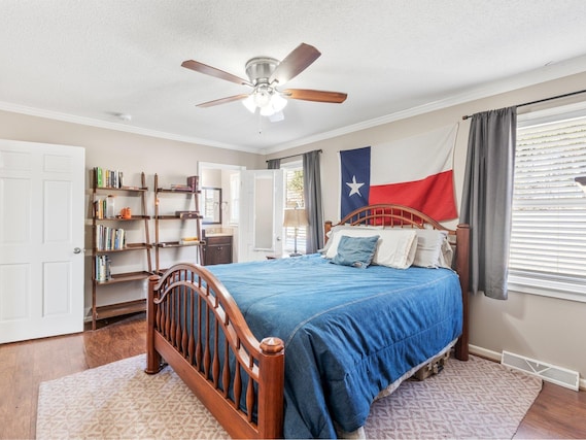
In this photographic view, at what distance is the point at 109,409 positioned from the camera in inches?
77.9

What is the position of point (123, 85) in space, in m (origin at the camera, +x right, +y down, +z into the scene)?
(-1.54, -1.23, 2.73)

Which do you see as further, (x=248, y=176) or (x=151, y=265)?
(x=248, y=176)

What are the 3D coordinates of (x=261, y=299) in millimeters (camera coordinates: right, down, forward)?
(-184, 454, 1757)

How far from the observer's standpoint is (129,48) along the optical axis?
2147mm

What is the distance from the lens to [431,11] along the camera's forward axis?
72.2 inches

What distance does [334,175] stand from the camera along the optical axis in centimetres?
430

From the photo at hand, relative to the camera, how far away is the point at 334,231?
377 cm

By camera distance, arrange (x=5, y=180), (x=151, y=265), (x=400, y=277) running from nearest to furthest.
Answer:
(x=400, y=277)
(x=5, y=180)
(x=151, y=265)

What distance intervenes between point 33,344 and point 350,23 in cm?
399

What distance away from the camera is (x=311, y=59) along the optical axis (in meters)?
1.79

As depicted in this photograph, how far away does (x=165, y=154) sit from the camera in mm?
4361

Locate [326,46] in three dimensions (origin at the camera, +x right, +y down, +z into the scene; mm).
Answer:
(235, -1211, 2169)

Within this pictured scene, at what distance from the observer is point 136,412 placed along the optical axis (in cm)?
196

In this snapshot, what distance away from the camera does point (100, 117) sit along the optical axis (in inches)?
143

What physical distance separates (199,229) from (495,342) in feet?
12.4

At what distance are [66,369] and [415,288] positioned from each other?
289 centimetres

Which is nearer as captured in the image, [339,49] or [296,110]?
[339,49]

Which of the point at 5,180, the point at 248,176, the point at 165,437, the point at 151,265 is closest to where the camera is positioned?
the point at 165,437

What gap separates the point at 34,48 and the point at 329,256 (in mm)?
3041

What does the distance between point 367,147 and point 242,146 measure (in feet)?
7.36

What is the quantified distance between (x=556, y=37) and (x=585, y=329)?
213cm

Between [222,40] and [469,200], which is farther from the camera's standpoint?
[469,200]
